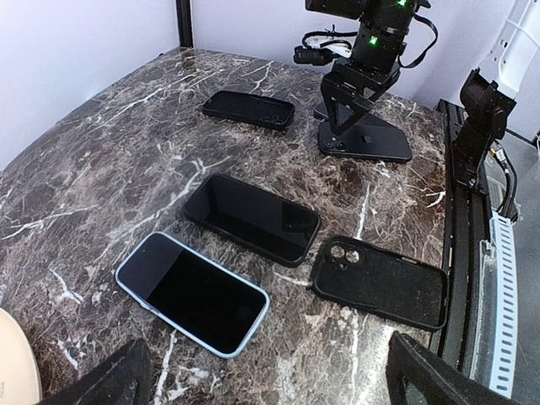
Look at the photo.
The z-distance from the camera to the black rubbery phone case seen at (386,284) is 0.28 m.
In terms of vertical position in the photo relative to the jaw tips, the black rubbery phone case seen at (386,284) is further up.
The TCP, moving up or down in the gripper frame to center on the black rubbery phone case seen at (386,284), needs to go 0.10 m down.
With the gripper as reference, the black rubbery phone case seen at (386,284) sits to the right.
